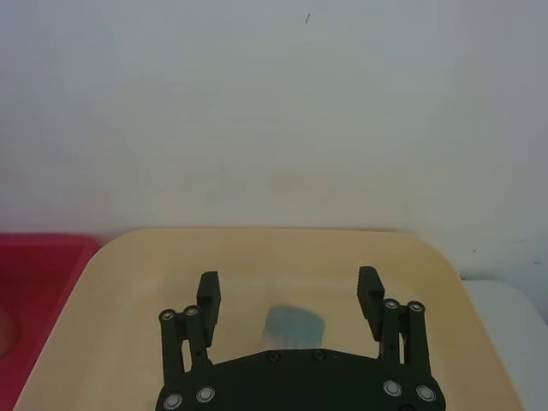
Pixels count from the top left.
### Which is the closer of the two, pixel (58, 41) or pixel (213, 210)?
Pixel (58, 41).

### depth check: pixel (452, 104) beyond pixel (108, 249)?
No.

### In this picture, how far from the camera is pixel (39, 294)?
36.3 cm.

### I want to know how far pixel (432, 78) is from the camera.
25.4 cm.

### What's the camera's distance to pixel (363, 53)?
24.3 cm.

### Any idea how far pixel (108, 249) is from pixel (432, 78)?
32.6 cm.

